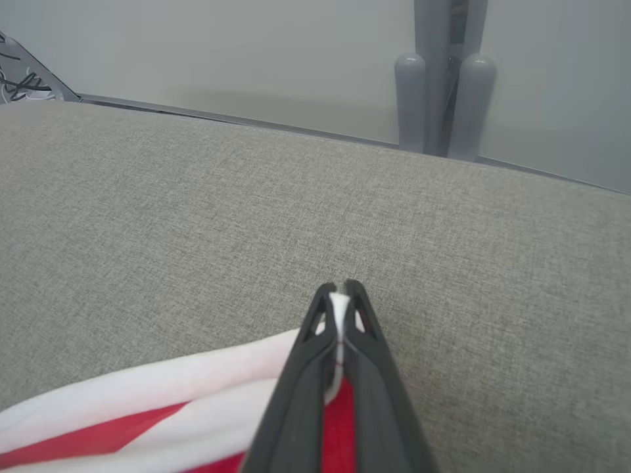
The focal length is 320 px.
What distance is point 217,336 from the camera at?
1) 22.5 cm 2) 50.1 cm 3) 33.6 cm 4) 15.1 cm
4) 15.1 cm
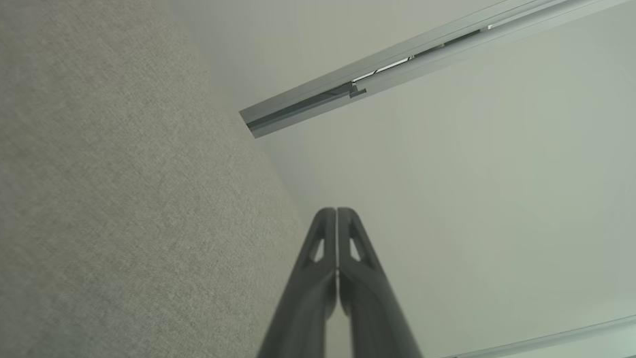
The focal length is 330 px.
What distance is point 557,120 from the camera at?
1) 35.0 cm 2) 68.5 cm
2) 68.5 cm
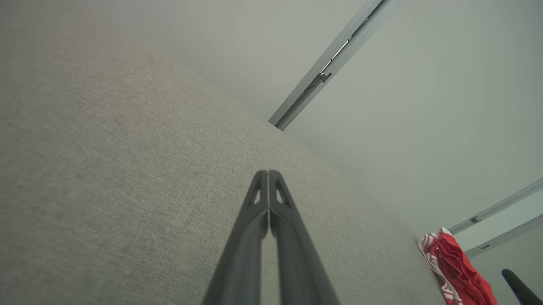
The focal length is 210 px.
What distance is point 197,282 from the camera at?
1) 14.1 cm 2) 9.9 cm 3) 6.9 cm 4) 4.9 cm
1) 14.1 cm
